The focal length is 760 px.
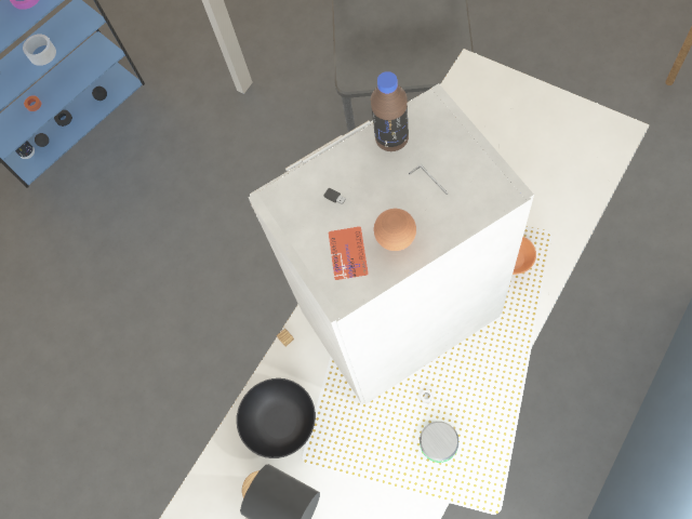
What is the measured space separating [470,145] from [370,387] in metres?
0.60

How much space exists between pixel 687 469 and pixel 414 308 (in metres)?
0.60

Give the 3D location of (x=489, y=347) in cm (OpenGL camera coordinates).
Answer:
(32.8, -20.2, -174.4)

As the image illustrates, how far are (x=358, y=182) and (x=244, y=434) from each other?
2.315ft

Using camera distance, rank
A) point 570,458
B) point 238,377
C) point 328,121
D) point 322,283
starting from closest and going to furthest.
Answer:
point 322,283 < point 570,458 < point 238,377 < point 328,121

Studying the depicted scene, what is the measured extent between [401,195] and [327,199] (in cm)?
12.3

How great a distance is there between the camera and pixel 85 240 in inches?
109.69

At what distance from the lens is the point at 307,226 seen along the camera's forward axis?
124.5 cm

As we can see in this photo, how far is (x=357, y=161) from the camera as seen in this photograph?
128.2 cm

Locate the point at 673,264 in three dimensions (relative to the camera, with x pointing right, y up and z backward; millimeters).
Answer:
(1085, -16, -2529)

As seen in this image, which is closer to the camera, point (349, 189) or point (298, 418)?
point (349, 189)

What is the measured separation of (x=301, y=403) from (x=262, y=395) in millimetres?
91

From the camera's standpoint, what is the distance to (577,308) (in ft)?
8.21

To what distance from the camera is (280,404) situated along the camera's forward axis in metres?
1.74

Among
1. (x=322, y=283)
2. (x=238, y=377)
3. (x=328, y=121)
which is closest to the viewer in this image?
(x=322, y=283)

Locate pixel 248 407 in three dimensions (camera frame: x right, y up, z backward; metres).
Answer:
(-0.220, -0.332, -1.714)

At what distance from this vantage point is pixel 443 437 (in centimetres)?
164.2

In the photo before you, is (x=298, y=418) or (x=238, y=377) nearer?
(x=298, y=418)

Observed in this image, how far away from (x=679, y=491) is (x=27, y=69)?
93.48 inches

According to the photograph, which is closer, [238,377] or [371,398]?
[371,398]

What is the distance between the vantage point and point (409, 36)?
2.43 m

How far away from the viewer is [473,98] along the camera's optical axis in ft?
6.58

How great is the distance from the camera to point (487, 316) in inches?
66.75
